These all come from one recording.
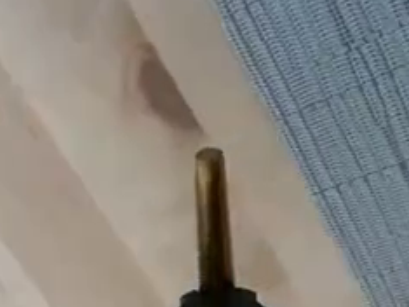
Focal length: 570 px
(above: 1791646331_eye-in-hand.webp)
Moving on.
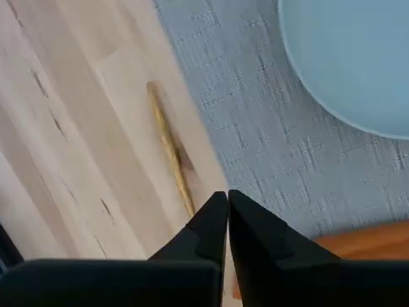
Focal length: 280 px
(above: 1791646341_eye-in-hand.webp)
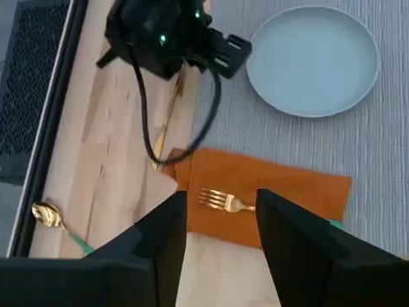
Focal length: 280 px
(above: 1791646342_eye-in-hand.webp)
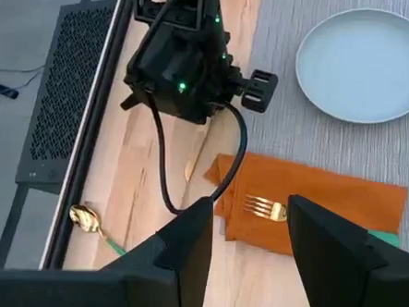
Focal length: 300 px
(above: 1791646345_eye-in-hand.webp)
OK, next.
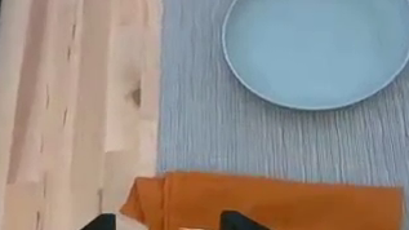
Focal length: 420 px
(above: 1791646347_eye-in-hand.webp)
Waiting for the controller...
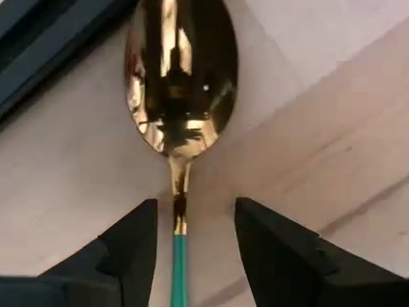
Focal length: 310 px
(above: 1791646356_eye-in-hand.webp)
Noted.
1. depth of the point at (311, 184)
4.3 in
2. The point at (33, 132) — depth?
4.0 in
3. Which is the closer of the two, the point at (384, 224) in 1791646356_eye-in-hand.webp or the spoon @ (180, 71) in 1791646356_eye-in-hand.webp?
The spoon @ (180, 71) in 1791646356_eye-in-hand.webp
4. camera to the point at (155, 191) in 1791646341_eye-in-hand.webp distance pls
10.2 in
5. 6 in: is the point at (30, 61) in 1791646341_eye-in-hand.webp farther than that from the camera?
Yes
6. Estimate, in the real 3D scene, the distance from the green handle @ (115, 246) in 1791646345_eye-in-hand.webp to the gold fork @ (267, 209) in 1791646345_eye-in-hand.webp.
9.5 in
